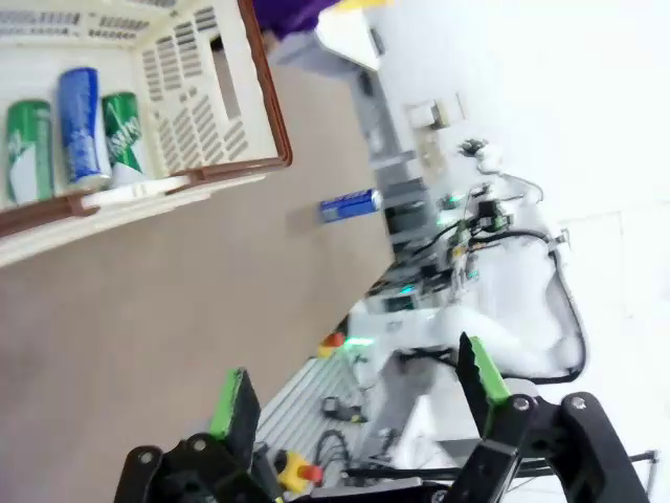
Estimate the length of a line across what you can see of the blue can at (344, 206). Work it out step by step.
True span ≈ 13.7 cm
Edges: (320, 212), (380, 198)
Span in the image = sqrt((380 - 320)^2 + (212 - 198)^2) = 62 px
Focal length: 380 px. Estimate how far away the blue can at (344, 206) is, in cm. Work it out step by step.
Distance = focal length * true span / span in the image = 380 * 13.7 / 62 = 84.0 cm
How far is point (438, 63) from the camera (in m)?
3.796
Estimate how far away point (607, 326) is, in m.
3.752
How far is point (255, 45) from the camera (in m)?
0.348
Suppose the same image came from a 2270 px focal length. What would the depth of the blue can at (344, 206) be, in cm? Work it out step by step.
Distance = focal length * true span / span in the image = 2270 * 13.7 / 62 = 501.6 cm
